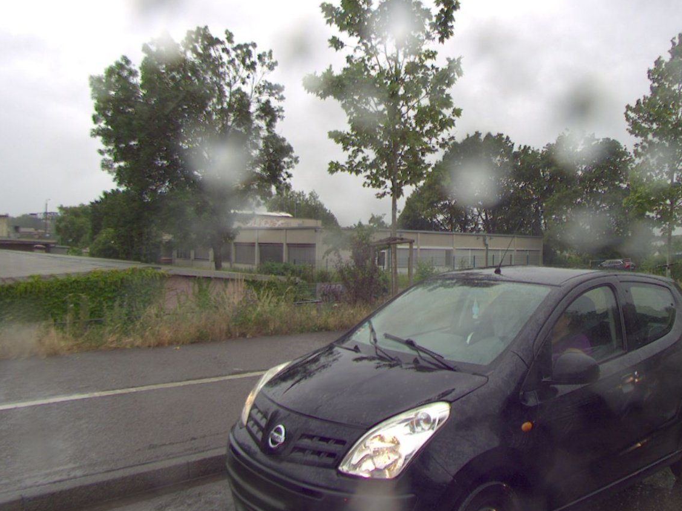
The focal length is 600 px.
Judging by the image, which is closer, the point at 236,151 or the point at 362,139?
the point at 362,139

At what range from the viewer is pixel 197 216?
3399cm

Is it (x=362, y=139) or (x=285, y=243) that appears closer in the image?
(x=362, y=139)

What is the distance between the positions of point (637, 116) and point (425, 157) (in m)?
12.0

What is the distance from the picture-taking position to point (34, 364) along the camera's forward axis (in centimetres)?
687

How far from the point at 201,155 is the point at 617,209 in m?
43.2

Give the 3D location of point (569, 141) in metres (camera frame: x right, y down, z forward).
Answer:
(25.34, -12.25, 65.21)

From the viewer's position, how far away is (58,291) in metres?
18.3

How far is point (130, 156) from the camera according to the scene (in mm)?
36651

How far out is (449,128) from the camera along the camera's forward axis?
1228 centimetres

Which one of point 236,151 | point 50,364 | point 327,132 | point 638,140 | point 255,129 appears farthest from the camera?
point 255,129

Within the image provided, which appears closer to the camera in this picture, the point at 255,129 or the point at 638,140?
the point at 638,140

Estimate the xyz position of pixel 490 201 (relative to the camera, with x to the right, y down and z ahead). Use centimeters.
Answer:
(1791, -631, 7090)

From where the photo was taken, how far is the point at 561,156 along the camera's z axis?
6253cm

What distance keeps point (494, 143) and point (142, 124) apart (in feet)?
171

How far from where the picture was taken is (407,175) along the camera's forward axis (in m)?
12.0

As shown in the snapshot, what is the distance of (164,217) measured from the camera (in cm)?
3324

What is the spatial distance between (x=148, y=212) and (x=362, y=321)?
102 ft

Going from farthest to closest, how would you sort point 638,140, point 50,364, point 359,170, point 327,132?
1. point 638,140
2. point 327,132
3. point 359,170
4. point 50,364

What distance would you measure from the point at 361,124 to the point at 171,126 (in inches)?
864

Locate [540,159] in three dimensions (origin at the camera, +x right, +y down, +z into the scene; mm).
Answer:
(22981, -10647, 67618)

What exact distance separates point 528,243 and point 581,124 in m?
15.0

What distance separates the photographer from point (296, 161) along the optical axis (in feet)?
123
